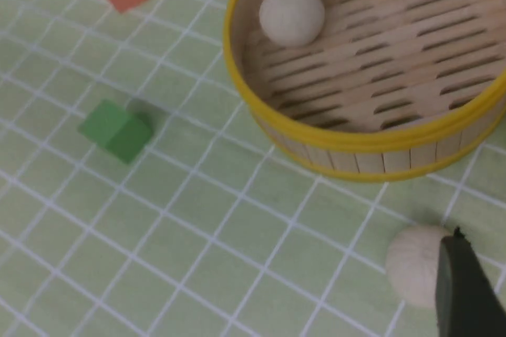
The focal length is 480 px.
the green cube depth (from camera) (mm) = 378
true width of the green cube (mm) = 34
